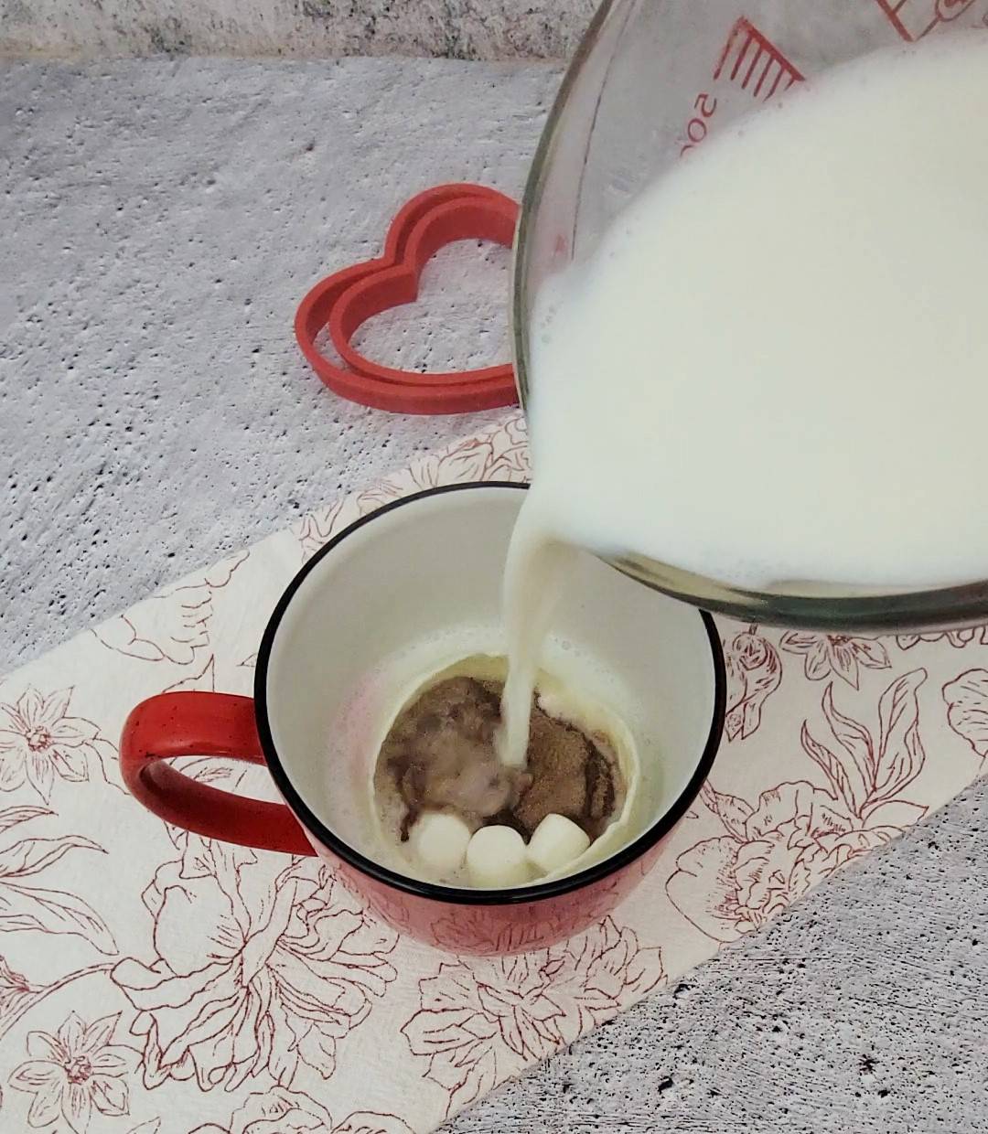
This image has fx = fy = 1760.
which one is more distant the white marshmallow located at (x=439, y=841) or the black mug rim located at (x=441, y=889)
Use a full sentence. Ranking the white marshmallow located at (x=439, y=841) and the black mug rim located at (x=441, y=889) by depth, the farther comes out as the white marshmallow.
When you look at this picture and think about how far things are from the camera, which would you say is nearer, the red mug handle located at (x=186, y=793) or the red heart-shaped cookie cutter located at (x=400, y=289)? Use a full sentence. Of the red heart-shaped cookie cutter located at (x=400, y=289) and the red mug handle located at (x=186, y=793), the one nearer the lens is the red mug handle.
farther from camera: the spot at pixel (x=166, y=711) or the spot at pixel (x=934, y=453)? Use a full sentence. Of the spot at pixel (x=166, y=711) and the spot at pixel (x=934, y=453), the one sitting further away is the spot at pixel (x=166, y=711).
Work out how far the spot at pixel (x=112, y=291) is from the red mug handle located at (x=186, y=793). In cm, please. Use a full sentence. The distance separating the spot at pixel (x=112, y=291) and the red mug handle located at (x=186, y=793) is roughly 23.0 centimetres.
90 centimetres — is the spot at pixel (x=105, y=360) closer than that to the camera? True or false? True
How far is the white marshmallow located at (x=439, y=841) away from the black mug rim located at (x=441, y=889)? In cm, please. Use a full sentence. The estimated distance from the black mug rim located at (x=441, y=889) to the white marshmallow located at (x=439, y=841) is 6.2 centimetres.
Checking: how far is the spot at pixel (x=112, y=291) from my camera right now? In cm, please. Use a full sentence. The z-distance from the camera to the spot at pixel (x=112, y=291) is 56.5 centimetres.
